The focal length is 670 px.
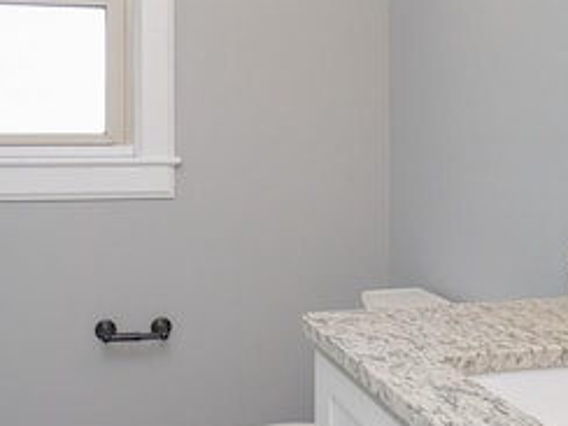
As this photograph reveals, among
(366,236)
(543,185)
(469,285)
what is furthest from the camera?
(366,236)

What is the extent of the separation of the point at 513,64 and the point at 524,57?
0.04 m

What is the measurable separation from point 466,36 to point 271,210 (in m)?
0.77

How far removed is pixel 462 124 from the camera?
174cm

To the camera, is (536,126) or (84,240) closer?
(536,126)

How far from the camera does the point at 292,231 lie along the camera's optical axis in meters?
2.09

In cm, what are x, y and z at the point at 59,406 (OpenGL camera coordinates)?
(-66, -55, -198)

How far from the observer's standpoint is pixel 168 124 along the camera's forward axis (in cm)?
194

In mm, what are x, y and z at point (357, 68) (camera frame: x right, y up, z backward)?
(227, 463, -2091)

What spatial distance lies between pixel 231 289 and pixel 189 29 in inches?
31.4

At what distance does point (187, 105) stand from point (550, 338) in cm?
122

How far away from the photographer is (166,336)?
2000mm

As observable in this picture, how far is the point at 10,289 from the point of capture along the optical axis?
6.23 ft

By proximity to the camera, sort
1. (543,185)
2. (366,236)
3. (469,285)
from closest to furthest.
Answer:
1. (543,185)
2. (469,285)
3. (366,236)

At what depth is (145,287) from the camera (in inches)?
78.7

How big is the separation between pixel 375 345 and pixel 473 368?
141 mm

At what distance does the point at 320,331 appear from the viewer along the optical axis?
114 centimetres

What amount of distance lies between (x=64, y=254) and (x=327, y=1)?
3.63 ft

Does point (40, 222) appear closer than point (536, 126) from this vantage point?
No

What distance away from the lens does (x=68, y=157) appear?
1909 millimetres

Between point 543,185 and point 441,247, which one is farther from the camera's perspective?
point 441,247

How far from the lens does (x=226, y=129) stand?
200cm

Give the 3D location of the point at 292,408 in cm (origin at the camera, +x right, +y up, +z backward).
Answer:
(2, -60, -217)
